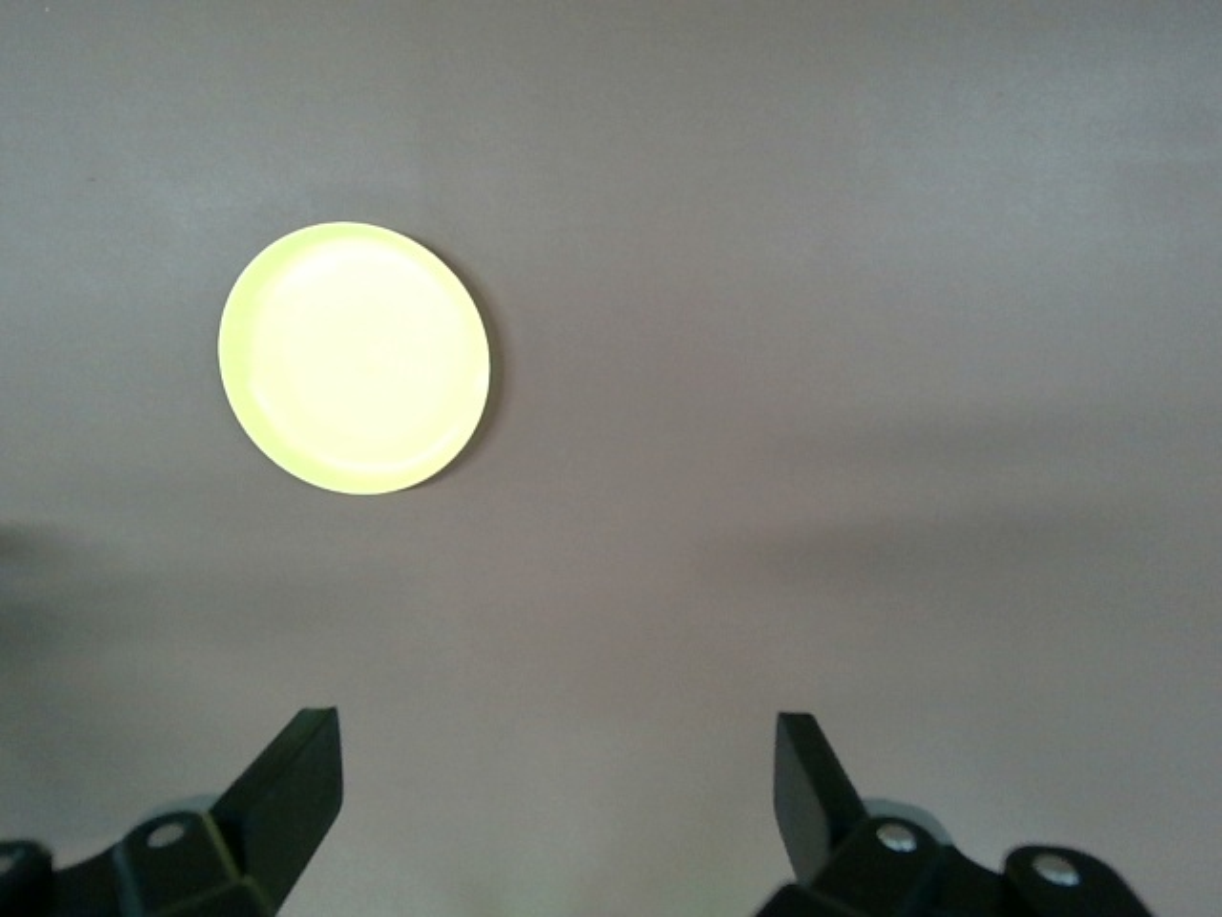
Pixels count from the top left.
Guess how far the yellow plate at (354, 342) is from the lens. No need to be exact. Tell me briefly. -> 52 cm, roughly.
is the yellow plate at (354, 342) over 9 cm wide -> yes
